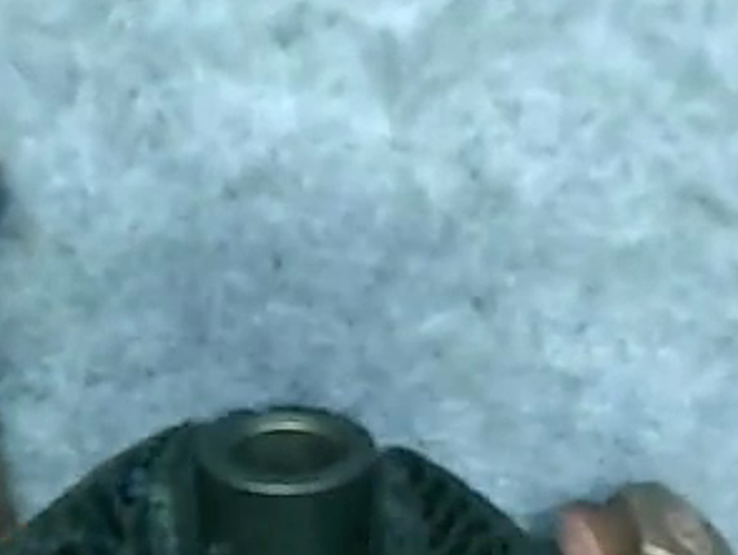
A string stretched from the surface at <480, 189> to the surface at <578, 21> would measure 0.018 meters.
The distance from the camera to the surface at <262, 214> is 0.109 meters.
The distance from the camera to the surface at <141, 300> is 0.113 meters.
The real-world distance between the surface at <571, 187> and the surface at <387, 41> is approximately 0.022 meters.
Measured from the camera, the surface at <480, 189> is 0.108 meters away.
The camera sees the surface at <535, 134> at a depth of 0.106 meters.
